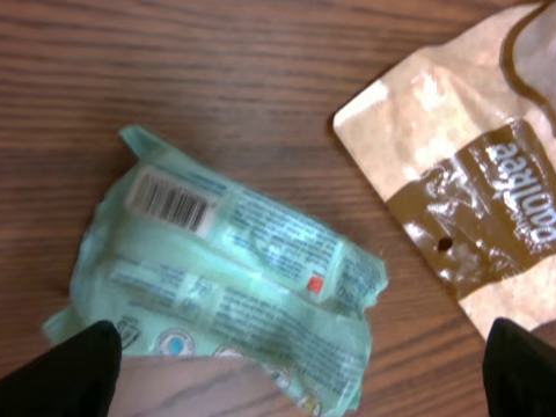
(1) Has the spot at pixel (132, 367) got more than 8 centimetres of space between it and the camera?
Solution: Yep
(2) What's the depth to the spot at pixel (405, 357)?
Solution: 19.2 centimetres
(3) How far into the scene is the spot at pixel (453, 155), counting from the camera?
Solution: 15.9 centimetres
(4) How distant is the spot at pixel (132, 367) from the spot at pixel (302, 265)?
Solution: 8.6 centimetres
(5) Looking at this photo, what's the depth of the spot at pixel (233, 324)?
Solution: 13.0 centimetres
(6) camera to the spot at pixel (370, 262) distance pls
Solution: 14.9 centimetres
(7) Check if the spot at pixel (374, 94) is closer to camera than the spot at pixel (302, 265).
Solution: Nope
(8) What is the true 3D distance from the spot at pixel (374, 94) to the spot at pixel (233, 324)?
Solution: 10.7 centimetres
